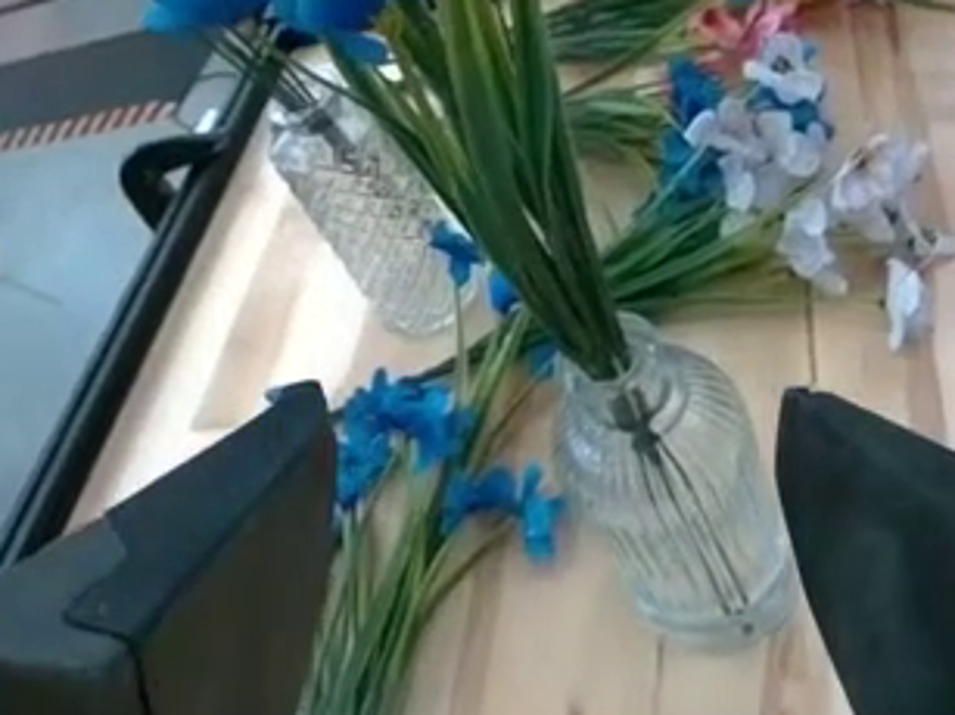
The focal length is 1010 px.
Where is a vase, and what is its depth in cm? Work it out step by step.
Pixel: (664, 480)
Edge pixels: (589, 525), (758, 447)
Size in the image = √((758 - 589)² + (525 - 447)²) = 186 px
Actual size ≈ 5.7 cm
Distance = focal length × actual size / size in the image = 1010 × 5.7 / 186 = 31.0 cm
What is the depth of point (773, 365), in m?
0.41
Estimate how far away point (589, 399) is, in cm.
28.2
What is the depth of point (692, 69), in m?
0.47
